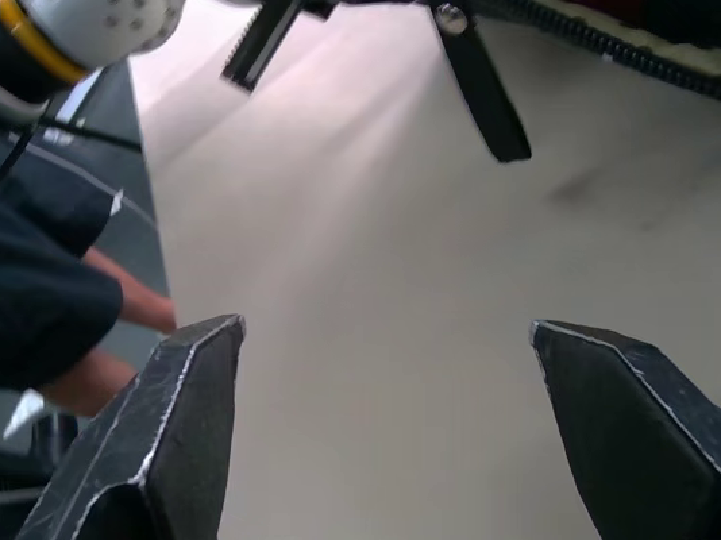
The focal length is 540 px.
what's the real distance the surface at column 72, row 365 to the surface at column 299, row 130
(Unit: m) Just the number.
0.75

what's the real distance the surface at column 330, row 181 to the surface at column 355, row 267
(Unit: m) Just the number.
0.05

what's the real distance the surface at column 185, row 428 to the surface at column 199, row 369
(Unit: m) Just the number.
0.01

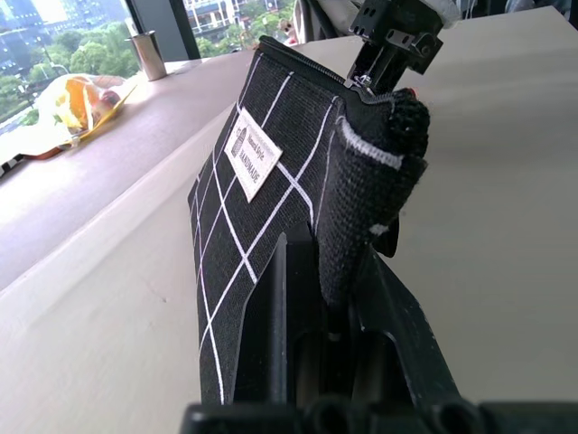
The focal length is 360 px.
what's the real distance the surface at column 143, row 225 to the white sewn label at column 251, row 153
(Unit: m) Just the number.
0.13

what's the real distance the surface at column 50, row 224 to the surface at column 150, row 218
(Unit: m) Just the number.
0.10

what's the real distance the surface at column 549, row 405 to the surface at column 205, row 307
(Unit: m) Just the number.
0.14

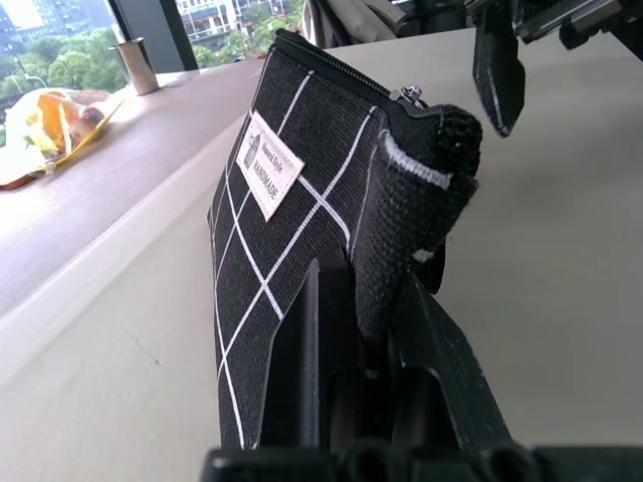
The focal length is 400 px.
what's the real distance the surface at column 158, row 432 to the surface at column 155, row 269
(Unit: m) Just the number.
0.11

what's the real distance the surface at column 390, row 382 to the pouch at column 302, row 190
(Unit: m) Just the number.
0.08

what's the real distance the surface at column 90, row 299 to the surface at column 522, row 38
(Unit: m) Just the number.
0.26

